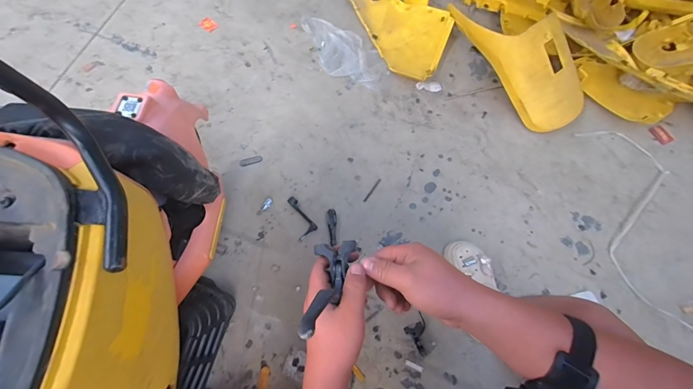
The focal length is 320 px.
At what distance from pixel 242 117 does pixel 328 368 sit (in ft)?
3.090

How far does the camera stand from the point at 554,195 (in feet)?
3.354

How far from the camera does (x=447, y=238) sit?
960 mm

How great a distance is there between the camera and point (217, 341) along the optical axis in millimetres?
770

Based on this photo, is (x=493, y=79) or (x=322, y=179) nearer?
(x=322, y=179)

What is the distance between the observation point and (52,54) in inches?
44.50

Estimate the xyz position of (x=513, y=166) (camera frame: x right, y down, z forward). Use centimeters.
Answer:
(54.9, -9.2, 104.1)

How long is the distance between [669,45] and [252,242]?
5.297 feet

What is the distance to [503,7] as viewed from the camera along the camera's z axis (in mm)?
1174

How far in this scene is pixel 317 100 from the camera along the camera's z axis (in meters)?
1.111

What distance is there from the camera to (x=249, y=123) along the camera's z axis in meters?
1.076

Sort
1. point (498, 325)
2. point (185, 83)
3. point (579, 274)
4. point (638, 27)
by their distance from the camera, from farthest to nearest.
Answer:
point (638, 27), point (185, 83), point (579, 274), point (498, 325)

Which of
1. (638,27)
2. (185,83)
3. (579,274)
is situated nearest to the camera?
(579,274)

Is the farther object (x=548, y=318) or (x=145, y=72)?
(x=145, y=72)

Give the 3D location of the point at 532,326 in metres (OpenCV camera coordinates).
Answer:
(0.183, 0.130, 0.311)

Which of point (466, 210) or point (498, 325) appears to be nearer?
point (498, 325)

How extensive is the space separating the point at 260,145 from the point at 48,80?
0.760 metres

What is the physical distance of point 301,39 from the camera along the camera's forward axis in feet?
3.959

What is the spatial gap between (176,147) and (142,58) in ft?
3.045

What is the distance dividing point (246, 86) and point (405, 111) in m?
0.566

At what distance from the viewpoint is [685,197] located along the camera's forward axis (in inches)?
40.92

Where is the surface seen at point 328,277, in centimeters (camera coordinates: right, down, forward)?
(-2.1, 9.8, 37.5)

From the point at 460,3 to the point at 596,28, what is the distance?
0.504 m
